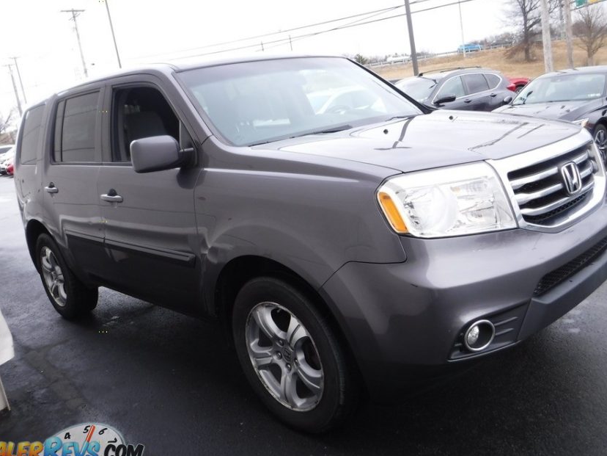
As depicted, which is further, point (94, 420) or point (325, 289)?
point (94, 420)

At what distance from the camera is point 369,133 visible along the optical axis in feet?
11.0

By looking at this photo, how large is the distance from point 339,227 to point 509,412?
1350 millimetres

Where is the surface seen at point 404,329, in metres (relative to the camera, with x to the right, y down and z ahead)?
(0.39, 0.39, 2.41)

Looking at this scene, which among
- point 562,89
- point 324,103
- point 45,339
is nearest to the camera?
point 324,103

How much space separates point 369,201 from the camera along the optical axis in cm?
248

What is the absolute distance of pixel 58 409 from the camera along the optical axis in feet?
12.4

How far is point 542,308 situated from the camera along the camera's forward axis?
8.29ft

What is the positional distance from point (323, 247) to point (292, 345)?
60cm

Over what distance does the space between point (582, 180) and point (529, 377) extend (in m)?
1.09

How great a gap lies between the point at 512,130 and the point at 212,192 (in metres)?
1.55

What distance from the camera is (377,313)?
2.46m

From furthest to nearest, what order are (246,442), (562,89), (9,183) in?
(9,183), (562,89), (246,442)

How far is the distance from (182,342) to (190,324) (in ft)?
1.26

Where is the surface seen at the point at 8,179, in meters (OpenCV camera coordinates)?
(-14.84, -2.43, 31.22)

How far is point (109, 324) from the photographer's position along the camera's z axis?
17.3 feet

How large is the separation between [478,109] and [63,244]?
35.6ft

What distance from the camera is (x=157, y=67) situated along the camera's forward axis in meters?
3.73

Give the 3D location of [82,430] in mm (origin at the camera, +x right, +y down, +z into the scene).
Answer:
(-1239, 1134, 3477)

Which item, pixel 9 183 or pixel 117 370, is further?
pixel 9 183

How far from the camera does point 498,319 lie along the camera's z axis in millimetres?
2432

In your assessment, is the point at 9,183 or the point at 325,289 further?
the point at 9,183

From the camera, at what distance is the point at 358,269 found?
2494mm
